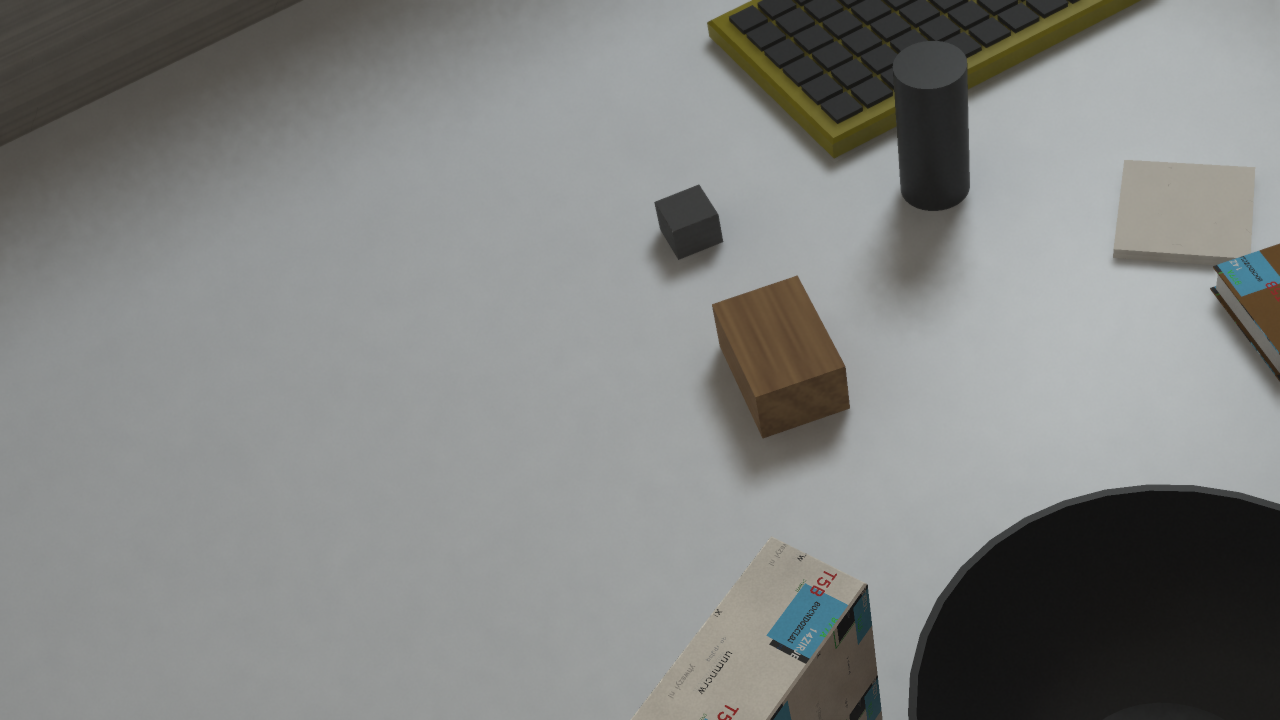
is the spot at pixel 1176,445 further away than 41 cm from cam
Yes
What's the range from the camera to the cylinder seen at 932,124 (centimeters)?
About 83.2 cm
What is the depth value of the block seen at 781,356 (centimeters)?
About 79.0 cm
